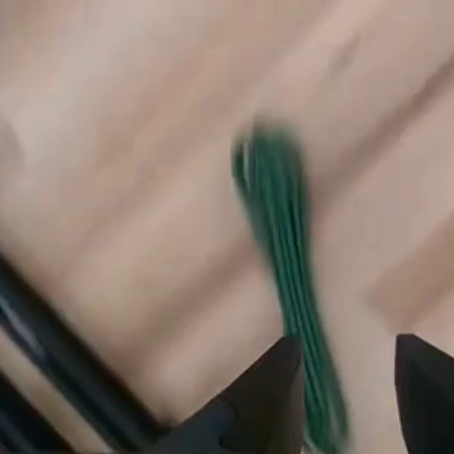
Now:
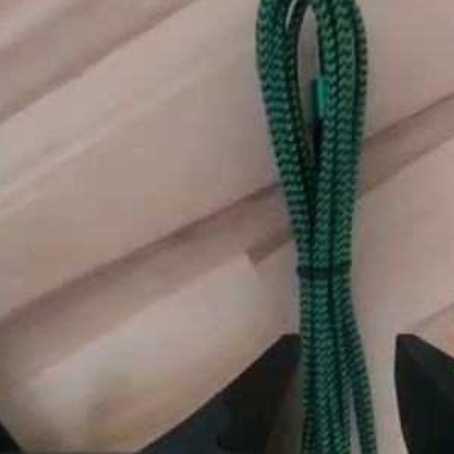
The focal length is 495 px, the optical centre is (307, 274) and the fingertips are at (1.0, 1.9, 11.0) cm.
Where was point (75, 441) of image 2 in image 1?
[184, 405]
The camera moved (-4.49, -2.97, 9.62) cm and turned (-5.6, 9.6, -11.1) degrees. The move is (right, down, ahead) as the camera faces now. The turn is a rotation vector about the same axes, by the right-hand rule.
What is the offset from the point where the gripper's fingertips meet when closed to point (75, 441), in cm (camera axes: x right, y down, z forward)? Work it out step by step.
Same point in image 1: (184, 405)
Lens distortion: small
Corrected for the turn = (184, 405) rotated by (5.6, -9.6, 11.1) degrees = (75, 326)
Disparity in y = 326 − 441 = -115 px
Pixels from centre = 326 − 274 = 52 px
Depth = (focal length × move down − pixels from centre × move ahead) ÷ disparity = (495 × (-2.97) − 52 × 9.62) ÷ (-115) = (-1470.15 − 500.24) ÷ (-115) = -1970.39 ÷ (-115) = 17.1 cm
Right of the camera = (x − centre x) × depth ÷ focal length = (75 − 307) × 17.1 ÷ 495 = -8.0 cm
Down from the camera = (y − centre y) × depth ÷ focal length = (441 − 274) × 17.1 ÷ 495 = 5.8 cm
From the fingertips = (right, down, depth) − fingertips = (-8.0, 5.8, 17.1) − (1.0, 1.9, 11.0) = (-9.0, 3.9, 6.1) cm
If I closed now, would that point be between the fingertips? no
